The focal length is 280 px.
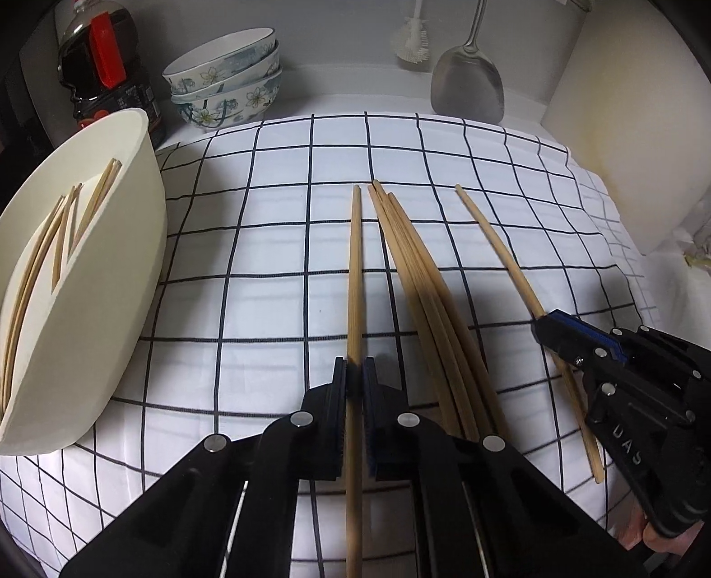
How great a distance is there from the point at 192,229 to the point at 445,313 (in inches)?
6.73

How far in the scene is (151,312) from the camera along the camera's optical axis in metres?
0.134

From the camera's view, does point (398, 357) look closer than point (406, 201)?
Yes

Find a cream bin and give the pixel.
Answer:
[105, 274]

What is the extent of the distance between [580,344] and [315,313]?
0.140 meters

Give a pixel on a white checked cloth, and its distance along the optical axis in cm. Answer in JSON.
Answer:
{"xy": [273, 264], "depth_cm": 15.5}

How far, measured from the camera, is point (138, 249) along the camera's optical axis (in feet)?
0.347

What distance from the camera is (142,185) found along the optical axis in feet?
0.337

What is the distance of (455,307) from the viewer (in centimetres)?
14.3

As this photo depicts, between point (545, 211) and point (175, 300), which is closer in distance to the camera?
point (175, 300)

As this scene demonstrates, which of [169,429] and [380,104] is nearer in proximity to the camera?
[169,429]

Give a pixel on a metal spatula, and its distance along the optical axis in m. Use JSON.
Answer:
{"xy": [468, 80], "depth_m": 0.204}

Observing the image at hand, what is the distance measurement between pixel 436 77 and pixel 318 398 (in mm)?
302

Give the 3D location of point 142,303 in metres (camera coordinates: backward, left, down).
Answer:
(-0.116, 0.114, 0.007)

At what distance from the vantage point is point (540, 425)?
0.382 feet

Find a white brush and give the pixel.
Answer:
(412, 39)

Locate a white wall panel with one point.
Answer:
(625, 129)

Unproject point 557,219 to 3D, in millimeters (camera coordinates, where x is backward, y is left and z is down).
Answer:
(-196, -183, -64)

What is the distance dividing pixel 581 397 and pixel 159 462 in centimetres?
24.1

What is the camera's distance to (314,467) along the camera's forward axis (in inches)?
2.43

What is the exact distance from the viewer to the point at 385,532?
0.296ft

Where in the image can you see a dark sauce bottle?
(100, 70)

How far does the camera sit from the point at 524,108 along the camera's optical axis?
0.301 m
